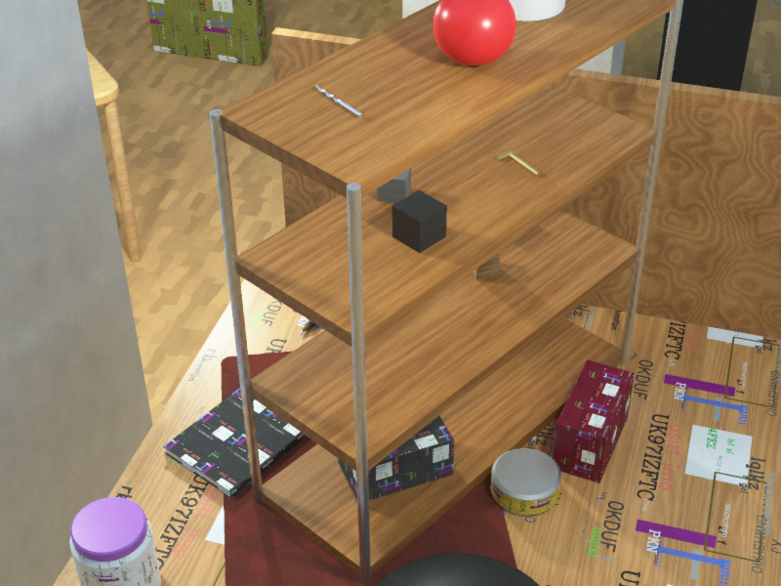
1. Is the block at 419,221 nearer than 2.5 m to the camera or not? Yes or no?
Yes
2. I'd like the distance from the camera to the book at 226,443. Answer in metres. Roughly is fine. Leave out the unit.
1.6
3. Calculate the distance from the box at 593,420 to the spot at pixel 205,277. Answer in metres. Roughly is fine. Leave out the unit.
1.5
